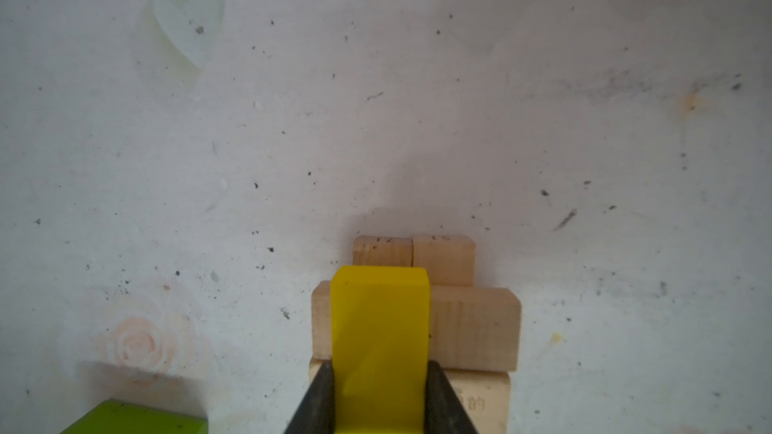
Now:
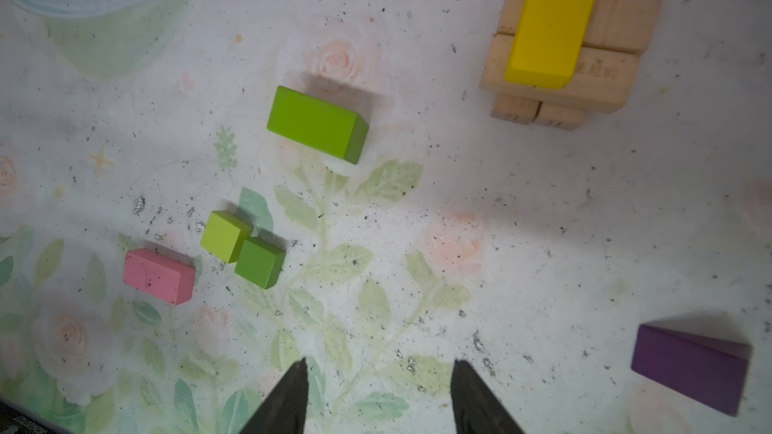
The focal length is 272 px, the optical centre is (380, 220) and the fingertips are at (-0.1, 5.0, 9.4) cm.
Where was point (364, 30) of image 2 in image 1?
[162, 301]
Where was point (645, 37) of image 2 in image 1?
[510, 356]
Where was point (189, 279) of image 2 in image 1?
out of view
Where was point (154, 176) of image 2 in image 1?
out of view
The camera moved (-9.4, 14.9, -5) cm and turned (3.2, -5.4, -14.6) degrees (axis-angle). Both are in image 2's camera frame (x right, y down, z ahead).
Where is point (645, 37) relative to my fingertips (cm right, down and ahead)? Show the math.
In image 1: (510, 356)
Lens distortion: small
Corrected for the turn = (510, 356) rotated by (-3.2, 5.4, 14.6) degrees = (503, 417)
Shift in y = 417 − 37 = 380 px
Pixels from centre = 417 − 220 = 197 px
Depth = (focal length × move down − pixels from centre × move ahead) ÷ shift = (272 × 14.9 − 197 × (-5)) ÷ 380 = (4052.8 − (-985)) ÷ 380 = 5037.8 ÷ 380 = 13.3 cm
Right of the camera ≈ 12.9 cm
Down from the camera ≈ -8.4 cm
From the fingertips = (right, down, depth) − fingertips = (12.9, -8.4, 13.3) − (-0.1, 5.0, 9.4) = (13.0, -13.4, 3.9) cm
Would closing now pinch that exact spot? no
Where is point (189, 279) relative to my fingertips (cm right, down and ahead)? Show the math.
In image 1: out of view, so can't triangulate
Estimated depth ≈ 23.6 cm
Right of the camera ≈ -16.6 cm
Down from the camera ≈ 4.7 cm
From the fingertips = (right, down, depth) − fingertips = (-16.6, 4.7, 23.6) − (-0.1, 5.0, 9.4) = (-16.5, -0.3, 14.2) cm
Would closing now pinch that exact spot? no
